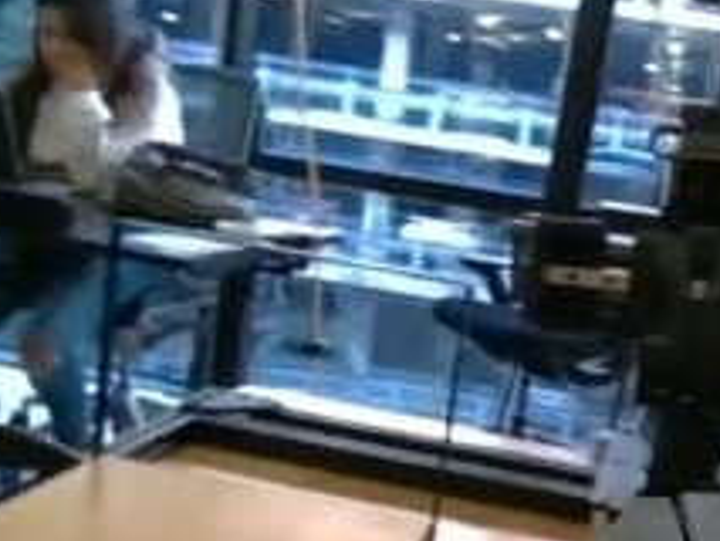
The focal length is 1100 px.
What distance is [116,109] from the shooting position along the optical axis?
2.621 m

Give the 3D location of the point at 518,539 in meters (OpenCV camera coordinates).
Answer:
(0.103, 0.175, 0.696)

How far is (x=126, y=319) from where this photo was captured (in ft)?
8.906

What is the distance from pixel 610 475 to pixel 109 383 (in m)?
2.106

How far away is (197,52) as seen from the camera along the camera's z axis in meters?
3.408

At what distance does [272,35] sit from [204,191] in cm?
110.5

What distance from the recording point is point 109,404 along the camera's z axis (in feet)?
9.148

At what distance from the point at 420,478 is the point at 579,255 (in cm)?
23.9

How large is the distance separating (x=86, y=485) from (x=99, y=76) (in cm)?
209.1

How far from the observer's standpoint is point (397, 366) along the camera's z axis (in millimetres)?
3335

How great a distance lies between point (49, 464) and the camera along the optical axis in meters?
0.686

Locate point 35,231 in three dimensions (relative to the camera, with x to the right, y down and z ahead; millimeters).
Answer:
(-568, -64, 2098)

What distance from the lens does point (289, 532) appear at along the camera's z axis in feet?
1.930

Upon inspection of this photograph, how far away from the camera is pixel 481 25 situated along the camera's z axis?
3234 millimetres

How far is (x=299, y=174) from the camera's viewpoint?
3.392 meters

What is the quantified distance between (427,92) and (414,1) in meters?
0.262

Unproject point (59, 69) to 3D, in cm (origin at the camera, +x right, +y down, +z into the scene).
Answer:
(-64.7, -43.7, 260.4)
